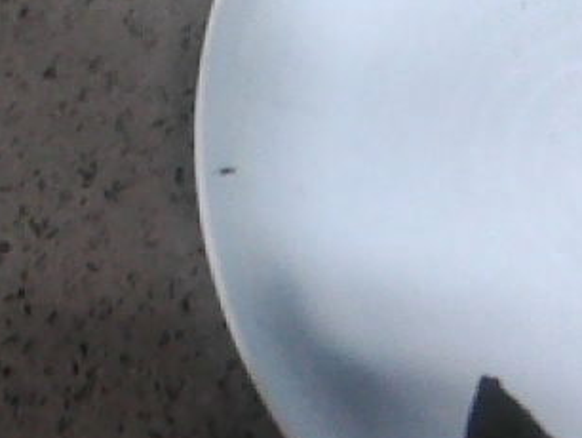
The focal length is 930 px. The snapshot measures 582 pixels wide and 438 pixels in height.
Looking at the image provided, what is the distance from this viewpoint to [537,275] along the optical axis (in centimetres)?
20.5

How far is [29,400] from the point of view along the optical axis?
0.586ft

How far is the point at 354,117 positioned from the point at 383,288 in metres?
0.037

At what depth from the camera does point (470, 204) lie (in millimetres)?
204

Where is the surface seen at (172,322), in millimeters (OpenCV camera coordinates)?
(-24, 21, 188)

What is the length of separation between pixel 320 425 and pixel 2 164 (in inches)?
3.20

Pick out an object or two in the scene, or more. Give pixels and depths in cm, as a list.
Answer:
- plate (531,145): 20.9 cm

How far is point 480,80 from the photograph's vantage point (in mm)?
209

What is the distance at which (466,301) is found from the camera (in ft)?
0.658

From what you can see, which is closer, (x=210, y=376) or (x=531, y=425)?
(x=531, y=425)

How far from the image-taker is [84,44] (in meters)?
0.192

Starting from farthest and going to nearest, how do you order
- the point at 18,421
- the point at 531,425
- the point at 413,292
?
the point at 413,292 → the point at 18,421 → the point at 531,425

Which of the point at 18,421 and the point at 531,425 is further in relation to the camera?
the point at 18,421

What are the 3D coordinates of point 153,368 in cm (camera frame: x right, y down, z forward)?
(-2.8, 3.0, 18.5)

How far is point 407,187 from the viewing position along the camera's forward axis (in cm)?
20.2

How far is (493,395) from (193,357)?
3.23 inches

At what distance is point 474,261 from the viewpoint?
0.664 feet

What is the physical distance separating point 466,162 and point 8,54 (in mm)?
99
